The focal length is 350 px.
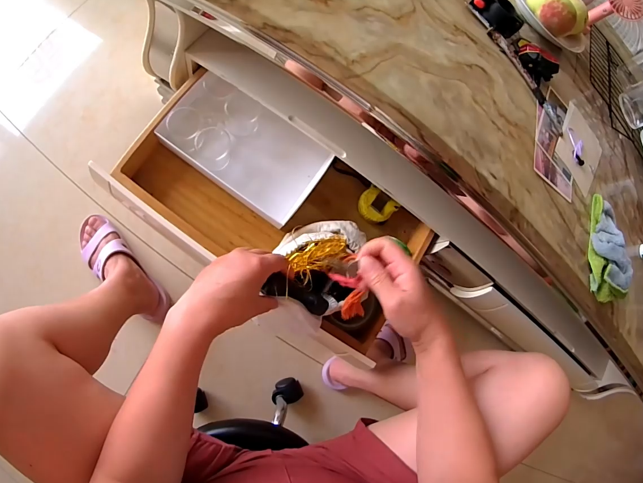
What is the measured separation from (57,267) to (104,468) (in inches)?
20.88

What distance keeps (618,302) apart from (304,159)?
582 mm

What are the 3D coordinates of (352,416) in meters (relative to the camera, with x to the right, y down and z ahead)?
(0.070, 0.384, 0.696)

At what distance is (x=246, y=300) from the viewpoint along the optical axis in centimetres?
33.8

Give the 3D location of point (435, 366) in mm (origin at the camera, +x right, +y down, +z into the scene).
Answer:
(121, 132, 338)

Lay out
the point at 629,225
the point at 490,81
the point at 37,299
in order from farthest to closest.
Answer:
the point at 37,299 > the point at 629,225 > the point at 490,81

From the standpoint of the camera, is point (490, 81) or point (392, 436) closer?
point (490, 81)

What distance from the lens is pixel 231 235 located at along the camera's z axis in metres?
0.553

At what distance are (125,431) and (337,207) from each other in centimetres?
47.8

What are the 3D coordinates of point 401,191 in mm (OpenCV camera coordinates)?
(130, -81, 551)

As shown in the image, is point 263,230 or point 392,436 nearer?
point 392,436

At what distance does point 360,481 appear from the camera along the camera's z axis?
360 mm

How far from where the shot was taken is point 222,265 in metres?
0.347

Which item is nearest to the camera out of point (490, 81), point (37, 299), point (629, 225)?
point (490, 81)

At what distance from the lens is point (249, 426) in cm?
52.2

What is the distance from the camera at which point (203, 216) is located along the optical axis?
54.5 centimetres

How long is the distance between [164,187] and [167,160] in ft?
0.155

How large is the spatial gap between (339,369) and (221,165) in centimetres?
44.3

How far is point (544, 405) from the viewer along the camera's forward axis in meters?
0.332

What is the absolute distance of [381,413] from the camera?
691 millimetres

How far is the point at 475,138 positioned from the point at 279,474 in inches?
16.59

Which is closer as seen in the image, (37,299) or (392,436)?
(392,436)

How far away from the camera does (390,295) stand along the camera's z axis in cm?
34.9
